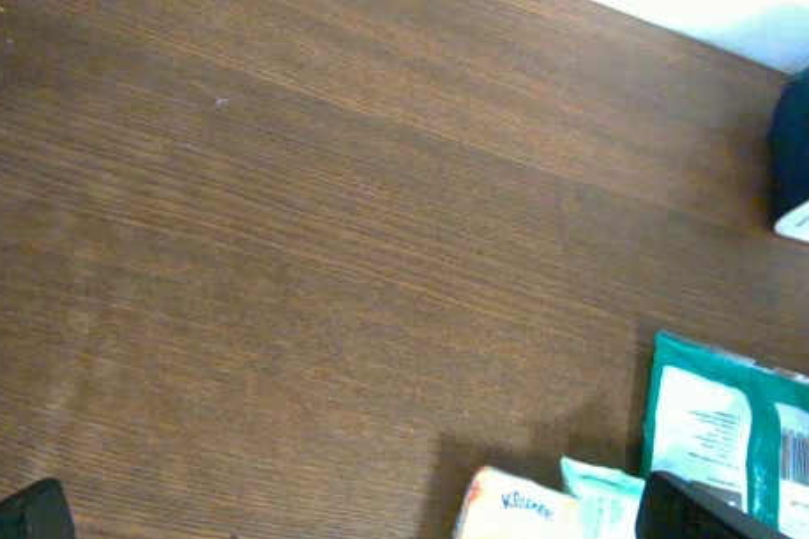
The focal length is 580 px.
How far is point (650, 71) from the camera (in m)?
0.410
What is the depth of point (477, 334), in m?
0.331
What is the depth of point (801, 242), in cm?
40.5
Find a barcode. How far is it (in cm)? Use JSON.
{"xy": [802, 460], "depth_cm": 34.3}
